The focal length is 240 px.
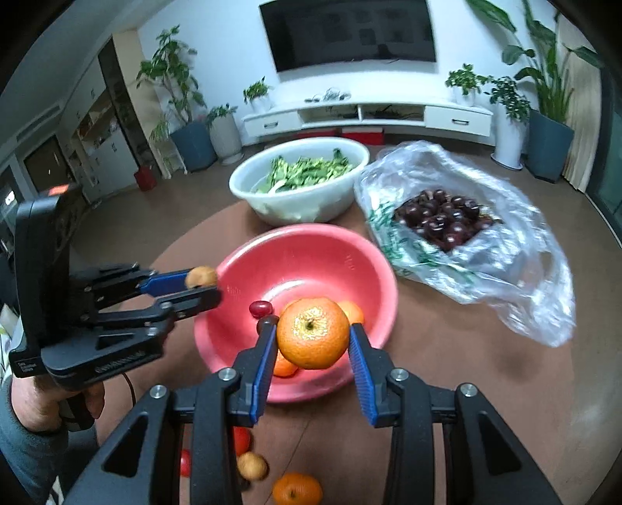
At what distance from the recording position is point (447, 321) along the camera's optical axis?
0.715 feet

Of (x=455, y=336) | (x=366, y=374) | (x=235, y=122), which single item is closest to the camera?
(x=366, y=374)

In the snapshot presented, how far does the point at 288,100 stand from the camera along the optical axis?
1.743 metres

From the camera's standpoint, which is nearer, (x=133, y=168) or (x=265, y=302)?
(x=265, y=302)

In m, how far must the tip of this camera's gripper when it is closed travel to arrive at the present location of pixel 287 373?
0.086

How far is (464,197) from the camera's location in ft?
0.885

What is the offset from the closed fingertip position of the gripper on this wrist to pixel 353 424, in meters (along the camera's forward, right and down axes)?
(0.043, 0.035, 0.097)

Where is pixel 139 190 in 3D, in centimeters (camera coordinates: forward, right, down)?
(252.3, -236.7, -108.3)

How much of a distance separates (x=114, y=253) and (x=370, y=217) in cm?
214.1

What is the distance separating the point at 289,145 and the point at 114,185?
4.027 metres

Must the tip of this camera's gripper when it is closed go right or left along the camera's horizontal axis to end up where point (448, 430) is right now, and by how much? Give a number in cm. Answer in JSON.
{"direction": "right", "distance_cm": 4.4}

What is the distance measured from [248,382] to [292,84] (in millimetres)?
2262

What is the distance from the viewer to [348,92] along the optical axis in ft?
5.238

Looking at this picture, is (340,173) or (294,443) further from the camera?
(340,173)

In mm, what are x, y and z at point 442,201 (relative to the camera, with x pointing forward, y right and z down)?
(298, 188, -98)

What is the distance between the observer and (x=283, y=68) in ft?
4.842

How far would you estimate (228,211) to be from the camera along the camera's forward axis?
482 mm

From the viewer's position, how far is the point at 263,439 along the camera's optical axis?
0.175m

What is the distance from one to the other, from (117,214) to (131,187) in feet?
2.616

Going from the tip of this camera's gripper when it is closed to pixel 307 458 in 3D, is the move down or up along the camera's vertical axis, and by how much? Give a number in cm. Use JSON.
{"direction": "down", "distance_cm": 12.5}

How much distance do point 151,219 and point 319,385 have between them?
2.163 metres

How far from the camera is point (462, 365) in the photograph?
182mm

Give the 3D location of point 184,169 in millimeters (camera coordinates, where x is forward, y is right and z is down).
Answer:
(2314, -1470, -1157)

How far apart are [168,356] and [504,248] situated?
413mm

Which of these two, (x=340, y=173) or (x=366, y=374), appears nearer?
(x=366, y=374)

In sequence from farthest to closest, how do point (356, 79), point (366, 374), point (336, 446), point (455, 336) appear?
point (356, 79) → point (455, 336) → point (336, 446) → point (366, 374)

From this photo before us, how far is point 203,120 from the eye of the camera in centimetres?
183.2
